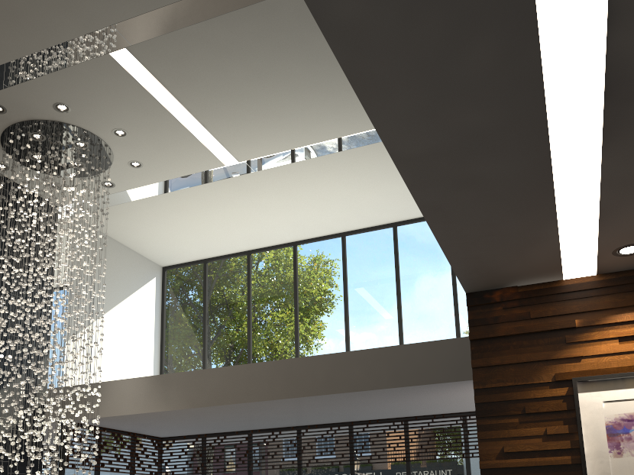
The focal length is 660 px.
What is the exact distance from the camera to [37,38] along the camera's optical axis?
6868 millimetres

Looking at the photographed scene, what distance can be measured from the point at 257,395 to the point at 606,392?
16.2 ft

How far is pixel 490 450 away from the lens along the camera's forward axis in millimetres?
3967

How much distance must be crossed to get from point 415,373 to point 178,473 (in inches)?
208

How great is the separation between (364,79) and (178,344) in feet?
32.0

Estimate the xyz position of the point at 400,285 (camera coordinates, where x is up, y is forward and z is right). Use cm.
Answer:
(-75, 1032, 130)

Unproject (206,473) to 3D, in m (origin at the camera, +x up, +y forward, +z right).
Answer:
(-3.80, 10.26, -1.81)

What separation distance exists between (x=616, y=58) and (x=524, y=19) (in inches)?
16.0

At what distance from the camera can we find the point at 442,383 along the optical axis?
7203mm

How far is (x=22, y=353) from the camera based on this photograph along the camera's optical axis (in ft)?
28.3

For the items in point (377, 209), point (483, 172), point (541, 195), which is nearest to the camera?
point (483, 172)

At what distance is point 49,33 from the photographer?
6.82 metres

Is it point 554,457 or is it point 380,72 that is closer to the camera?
point 380,72

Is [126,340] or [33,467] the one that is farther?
[126,340]

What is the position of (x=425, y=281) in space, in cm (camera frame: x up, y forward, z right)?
(-68, 1020, 166)

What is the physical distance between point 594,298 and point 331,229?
7.00 m

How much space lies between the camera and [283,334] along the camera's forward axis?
1078cm

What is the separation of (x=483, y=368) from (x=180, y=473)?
7801 mm

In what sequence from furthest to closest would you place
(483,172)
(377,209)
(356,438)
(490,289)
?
(377,209), (356,438), (490,289), (483,172)

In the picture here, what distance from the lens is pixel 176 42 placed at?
6.97m

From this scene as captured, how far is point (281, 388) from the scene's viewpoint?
7.88 metres

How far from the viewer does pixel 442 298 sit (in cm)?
999

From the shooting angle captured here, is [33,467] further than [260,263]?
No
